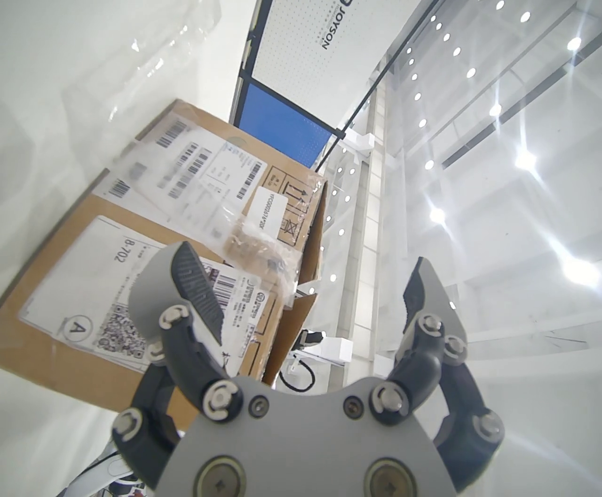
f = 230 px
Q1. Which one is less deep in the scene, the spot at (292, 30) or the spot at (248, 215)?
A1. spot at (248, 215)

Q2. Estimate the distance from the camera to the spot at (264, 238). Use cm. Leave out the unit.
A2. 19.0

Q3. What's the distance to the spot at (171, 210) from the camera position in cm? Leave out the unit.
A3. 16.8

